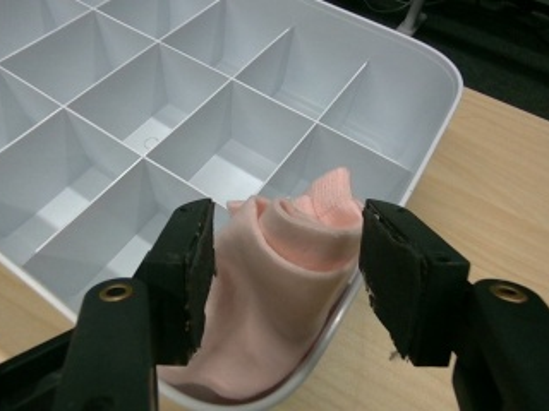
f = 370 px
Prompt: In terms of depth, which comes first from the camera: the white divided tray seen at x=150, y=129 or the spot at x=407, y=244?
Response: spot at x=407, y=244

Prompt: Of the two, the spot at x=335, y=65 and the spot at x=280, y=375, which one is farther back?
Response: spot at x=335, y=65

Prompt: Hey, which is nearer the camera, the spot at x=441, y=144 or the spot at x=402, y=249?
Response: spot at x=402, y=249

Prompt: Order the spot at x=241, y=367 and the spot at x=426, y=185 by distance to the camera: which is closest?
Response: spot at x=241, y=367

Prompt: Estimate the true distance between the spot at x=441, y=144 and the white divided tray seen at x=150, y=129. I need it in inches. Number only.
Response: 9.2

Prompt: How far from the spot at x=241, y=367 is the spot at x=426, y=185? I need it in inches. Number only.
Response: 8.4

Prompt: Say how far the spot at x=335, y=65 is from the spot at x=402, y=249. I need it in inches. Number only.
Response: 9.4

